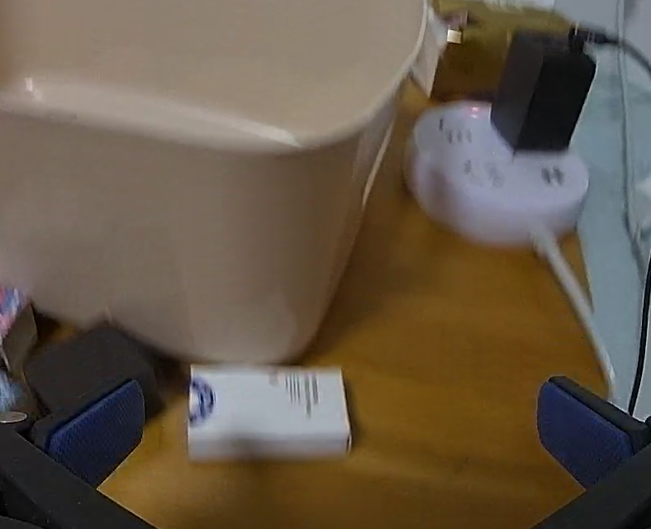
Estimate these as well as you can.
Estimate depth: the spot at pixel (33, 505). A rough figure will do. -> Close to 7 cm.
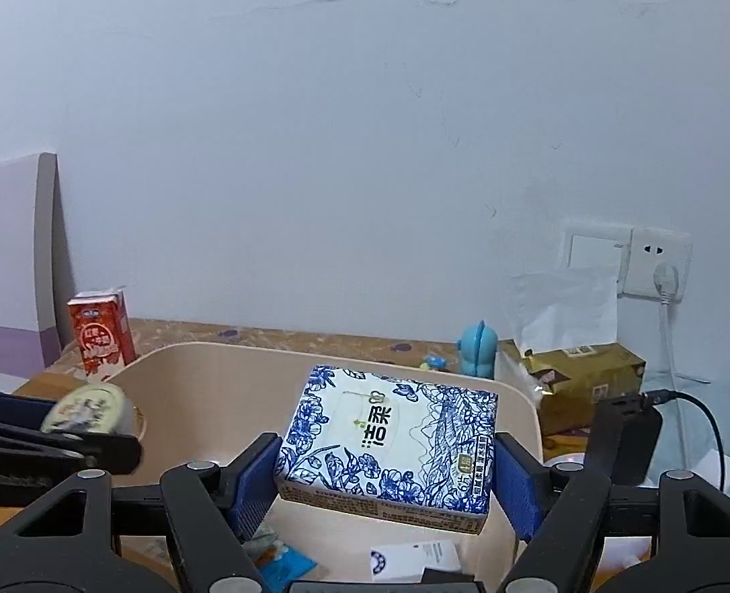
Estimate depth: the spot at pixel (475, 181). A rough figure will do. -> Close to 59 cm.
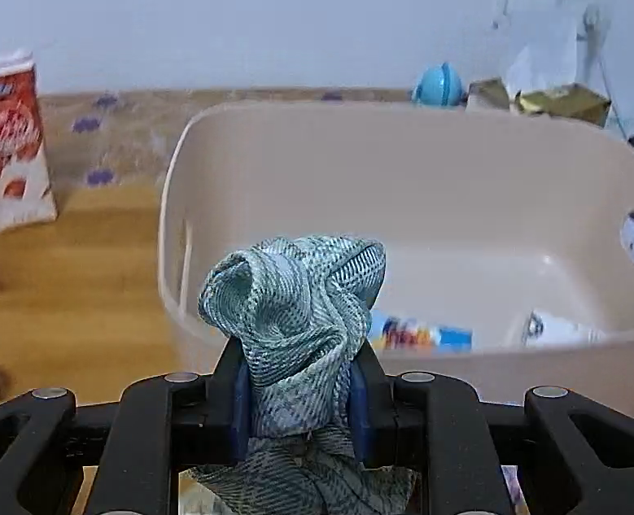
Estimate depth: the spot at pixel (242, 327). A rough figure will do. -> Close to 13 cm.
